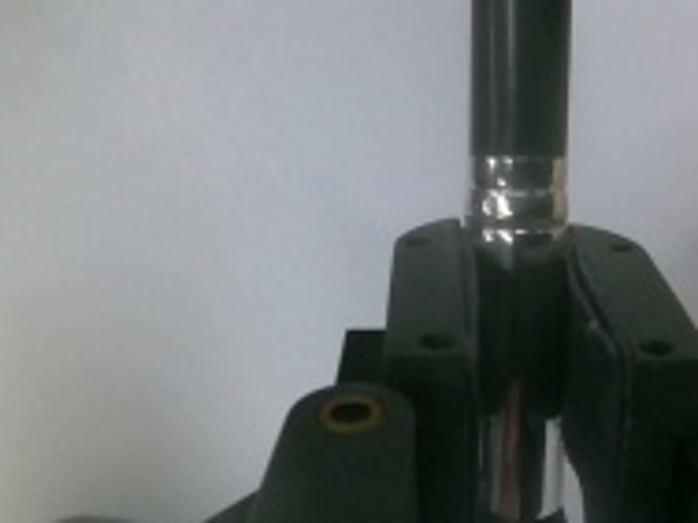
the point at (146, 94) range from camera: 29.7 cm.
range delta the point at (150, 291) minus the point at (692, 387): 18.1 cm.
distance camera to the point at (644, 42): 24.3 cm.
the point at (5, 157) z-depth: 30.1 cm.
viewer distance to the point at (410, 27): 27.6 cm.
Euclidean the point at (94, 68)–the point at (410, 27): 12.1 cm.
the point at (94, 68) depth from viewpoint: 31.2 cm.
